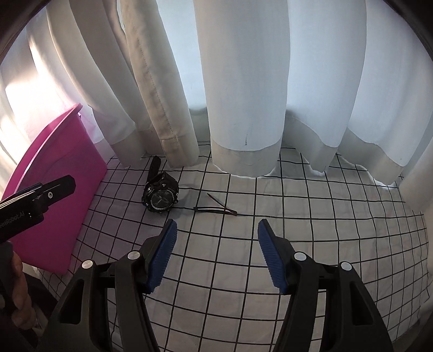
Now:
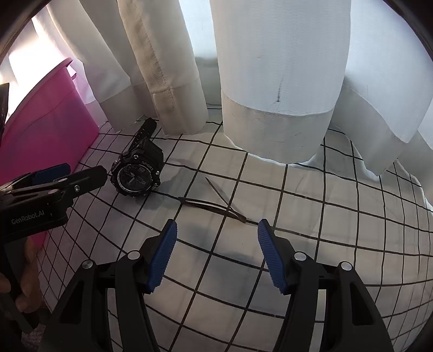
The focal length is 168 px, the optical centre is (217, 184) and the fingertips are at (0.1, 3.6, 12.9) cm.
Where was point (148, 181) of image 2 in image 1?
[170, 200]
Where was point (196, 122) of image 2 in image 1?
[193, 157]
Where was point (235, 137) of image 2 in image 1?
[222, 166]
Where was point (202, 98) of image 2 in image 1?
[196, 141]
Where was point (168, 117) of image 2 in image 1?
[173, 155]
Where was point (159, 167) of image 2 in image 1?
[177, 190]
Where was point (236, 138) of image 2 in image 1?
[222, 166]
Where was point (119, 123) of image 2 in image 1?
[127, 160]
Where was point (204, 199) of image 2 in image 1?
[209, 205]
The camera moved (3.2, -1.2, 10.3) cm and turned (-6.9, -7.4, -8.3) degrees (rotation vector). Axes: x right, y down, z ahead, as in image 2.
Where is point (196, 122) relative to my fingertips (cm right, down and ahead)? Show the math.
Match in image 1: (193, 157)
Lens distortion: small
Corrected for the turn = (193, 157) rotated by (6.9, 7.4, 8.3) degrees = (220, 134)
Disparity in x = 220 - 196 = 24 px
Pixels from centre = 220 - 217 = 3 px
Depth = (focal length · move right - pixels from centre · move ahead) / disparity = (168 · 3.2 - 3 · 10.3) / 24 = (537.6 - 30.9) / 24 = 506.7 / 24 = 21.1 cm
Right of the camera ≈ -2.8 cm
Down from the camera ≈ -8.4 cm
From the fingertips = (right, down, depth) - fingertips = (-2.8, -8.4, 21.1) - (0.1, 3.6, 12.9) = (-2.9, -12.0, 8.2) cm
Between the fingers? no
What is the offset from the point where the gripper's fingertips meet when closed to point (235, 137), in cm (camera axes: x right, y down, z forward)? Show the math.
Match in image 1: (222, 166)
Lens distortion: too large to triangulate
Depth by eye ≈ 18.0 cm
Right of the camera ≈ 2.0 cm
Down from the camera ≈ -5.2 cm
From the fingertips = (right, down, depth) - fingertips = (2.0, -5.2, 18.0) - (0.1, 3.6, 12.9) = (1.9, -8.8, 5.1) cm
Between the fingers? no
